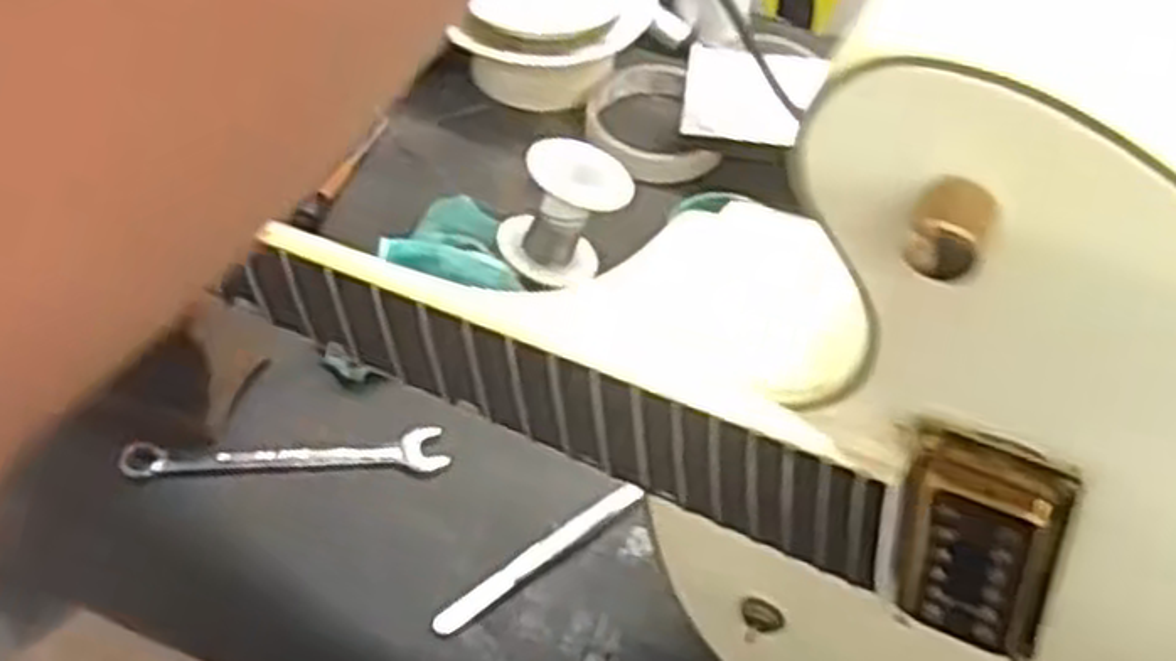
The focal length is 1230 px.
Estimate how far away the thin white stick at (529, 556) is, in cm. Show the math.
Edge pixels: (433, 632), (637, 486)
Physical size across the view ≈ 10.9 cm
Size in the image = √((637 − 433)² + (632 − 486)²) = 251 px
Depth = focal length × physical size / size in the image = 1230 × 10.9 / 251 = 53.4 cm
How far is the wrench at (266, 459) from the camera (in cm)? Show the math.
Edge pixels: (117, 459), (448, 455)
Physical size across the view ≈ 14.9 cm
Size in the image = √((448 − 117)² + (459 − 455)²) = 331 px
Depth = focal length × physical size / size in the image = 1230 × 14.9 / 331 = 55.4 cm
